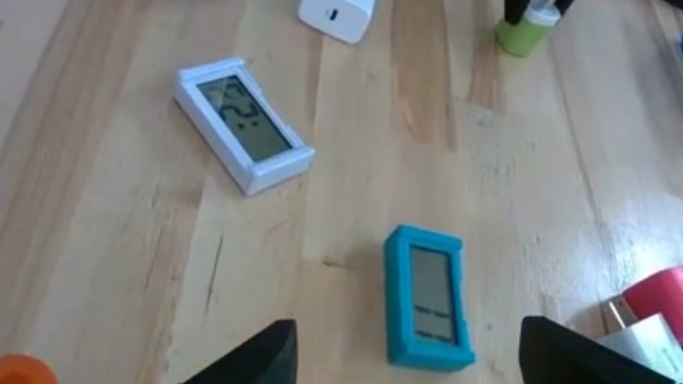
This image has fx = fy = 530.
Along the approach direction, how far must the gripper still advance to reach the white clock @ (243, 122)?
15.1 cm
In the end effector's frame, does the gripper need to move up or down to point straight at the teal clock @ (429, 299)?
down
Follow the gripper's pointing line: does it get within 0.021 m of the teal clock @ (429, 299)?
no
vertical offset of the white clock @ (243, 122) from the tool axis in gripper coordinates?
up 2.8 cm
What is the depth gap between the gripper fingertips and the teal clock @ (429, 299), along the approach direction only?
12.5 cm
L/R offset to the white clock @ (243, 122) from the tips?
left 6.9 cm
